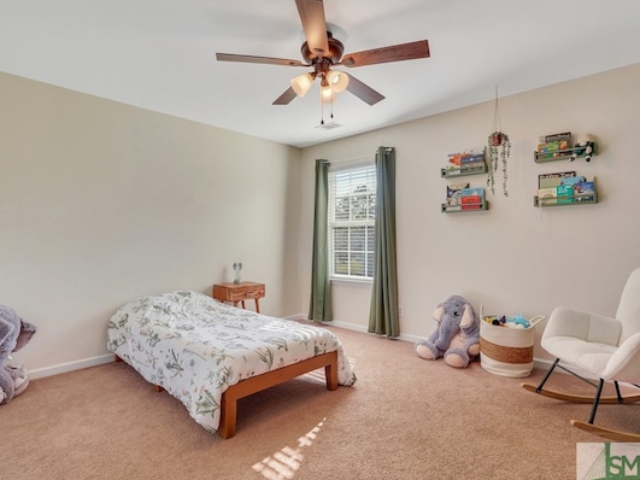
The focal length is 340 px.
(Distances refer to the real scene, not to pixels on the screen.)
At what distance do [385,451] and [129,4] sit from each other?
9.41 feet

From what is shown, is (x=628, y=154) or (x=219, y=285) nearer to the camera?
(x=628, y=154)

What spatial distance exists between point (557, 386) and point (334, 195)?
10.3ft

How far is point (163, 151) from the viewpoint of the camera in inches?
139

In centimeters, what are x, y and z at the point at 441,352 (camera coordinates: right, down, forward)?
(119, 110, 334)

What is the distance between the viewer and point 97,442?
1913mm

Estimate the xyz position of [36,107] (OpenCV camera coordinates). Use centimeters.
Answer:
(-237, -111, 279)

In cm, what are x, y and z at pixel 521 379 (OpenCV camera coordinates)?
(165, 114, 282)

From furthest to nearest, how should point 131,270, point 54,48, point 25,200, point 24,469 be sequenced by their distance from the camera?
point 131,270 > point 25,200 > point 54,48 > point 24,469

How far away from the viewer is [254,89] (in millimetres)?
2971

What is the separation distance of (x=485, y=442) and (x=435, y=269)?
77.1 inches

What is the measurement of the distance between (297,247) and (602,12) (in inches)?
151

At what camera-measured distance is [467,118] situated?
3.46 metres

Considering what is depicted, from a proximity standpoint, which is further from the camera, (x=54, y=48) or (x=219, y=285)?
(x=219, y=285)

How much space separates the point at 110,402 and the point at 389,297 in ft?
9.13

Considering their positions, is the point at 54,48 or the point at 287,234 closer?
the point at 54,48

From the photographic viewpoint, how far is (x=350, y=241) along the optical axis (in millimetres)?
4539

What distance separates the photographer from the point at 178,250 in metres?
3.68

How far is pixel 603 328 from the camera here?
2.45 meters

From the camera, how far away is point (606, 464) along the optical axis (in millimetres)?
1746

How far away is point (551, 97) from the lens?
118 inches

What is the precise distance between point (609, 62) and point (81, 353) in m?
4.99

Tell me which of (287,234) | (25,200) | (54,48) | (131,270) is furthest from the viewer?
(287,234)
